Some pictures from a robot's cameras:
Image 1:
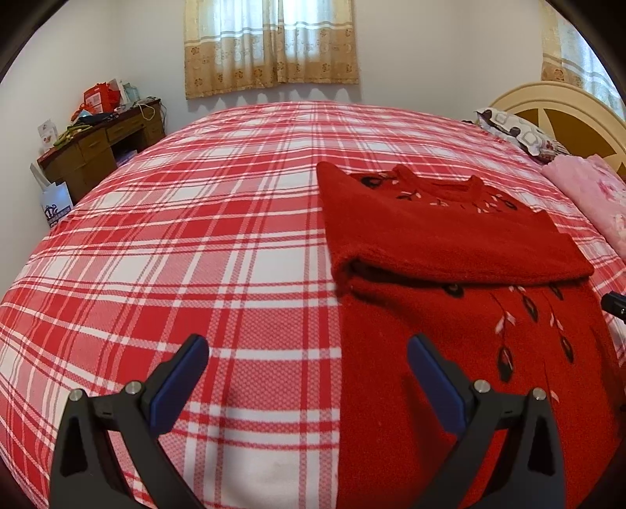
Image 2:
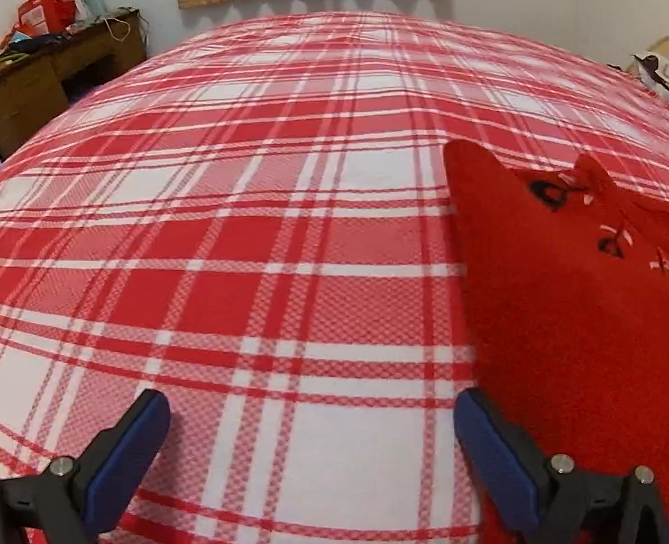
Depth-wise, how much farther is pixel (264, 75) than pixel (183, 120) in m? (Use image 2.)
0.079 metres
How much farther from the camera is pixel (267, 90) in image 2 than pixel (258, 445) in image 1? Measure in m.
0.204 metres
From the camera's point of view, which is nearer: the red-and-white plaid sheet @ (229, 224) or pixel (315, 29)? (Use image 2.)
the red-and-white plaid sheet @ (229, 224)
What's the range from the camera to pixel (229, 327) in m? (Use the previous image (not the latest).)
0.158 metres
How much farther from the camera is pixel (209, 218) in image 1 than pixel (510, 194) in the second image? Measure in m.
0.128 metres
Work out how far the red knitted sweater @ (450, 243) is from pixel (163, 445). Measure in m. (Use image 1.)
0.268 metres
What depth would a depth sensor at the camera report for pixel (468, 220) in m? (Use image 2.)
0.130 metres
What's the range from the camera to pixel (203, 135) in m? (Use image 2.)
0.245 metres
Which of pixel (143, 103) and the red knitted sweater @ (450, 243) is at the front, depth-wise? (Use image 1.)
the red knitted sweater @ (450, 243)
